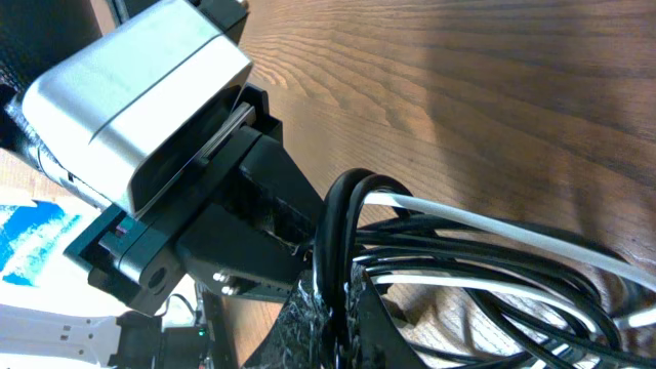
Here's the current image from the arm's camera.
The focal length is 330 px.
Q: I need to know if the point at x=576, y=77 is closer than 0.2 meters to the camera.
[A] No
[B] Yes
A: B
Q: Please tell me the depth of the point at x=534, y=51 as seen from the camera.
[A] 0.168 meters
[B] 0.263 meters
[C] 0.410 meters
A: A
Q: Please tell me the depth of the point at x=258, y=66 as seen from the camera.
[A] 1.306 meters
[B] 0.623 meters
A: B
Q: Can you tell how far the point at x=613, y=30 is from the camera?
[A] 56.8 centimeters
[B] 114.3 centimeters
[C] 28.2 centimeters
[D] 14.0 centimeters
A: D
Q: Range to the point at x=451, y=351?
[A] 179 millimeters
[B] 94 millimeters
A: A
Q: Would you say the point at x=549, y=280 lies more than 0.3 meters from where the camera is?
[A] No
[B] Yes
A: A
